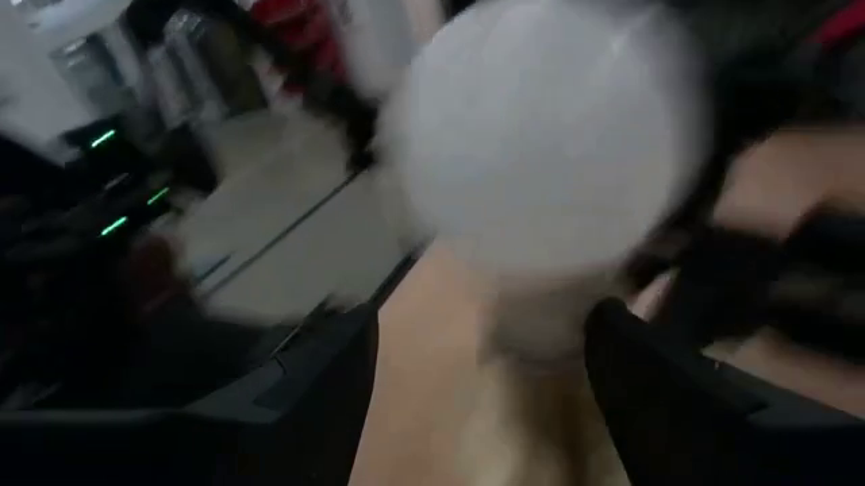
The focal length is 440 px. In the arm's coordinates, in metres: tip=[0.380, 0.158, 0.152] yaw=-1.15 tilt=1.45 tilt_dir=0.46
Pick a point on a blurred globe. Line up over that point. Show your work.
Blurred globe: pixel (554, 135)
Spot straight below the gripper: (478, 319)
Gap right in the picture ≈ 0.025 m
Gap up in the picture ≈ -0.003 m
Picture right, in the arm's axes = (cos(yaw), sin(yaw)) = (cos(-1.15), sin(-1.15)) = (0.408, -0.913)
Picture up, in the arm's axes = (-sin(yaw), cos(yaw)) = (0.913, 0.408)
Move = gap right × picture right + gap up × picture up = 0.025 × (0.408, -0.913) + (-0.003) × (0.913, 0.408) = (0.007, -0.024) m
Target = tip + move = (0.380, 0.158) + (0.007, -0.024) = (0.387, 0.134) m
Distance to move = √(0.007² + (-0.024)²) = 0.025 m
Lined up before the move (within 0.02 m)? 0.025 ≥ 0.02, so no
